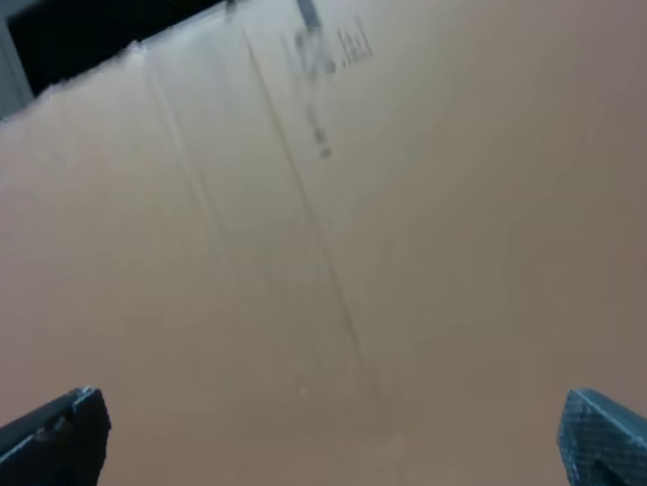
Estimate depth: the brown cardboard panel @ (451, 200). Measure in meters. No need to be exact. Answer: It's about 0.60 meters away.
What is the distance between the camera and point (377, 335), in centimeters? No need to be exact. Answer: Looks like 64 centimeters.
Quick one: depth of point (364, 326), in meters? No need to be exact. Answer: 0.64 meters.
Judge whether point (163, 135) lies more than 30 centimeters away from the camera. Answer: Yes
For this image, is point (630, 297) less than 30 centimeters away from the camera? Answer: No
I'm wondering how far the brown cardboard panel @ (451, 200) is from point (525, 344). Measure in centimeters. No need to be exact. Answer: Around 21 centimeters, point to point.
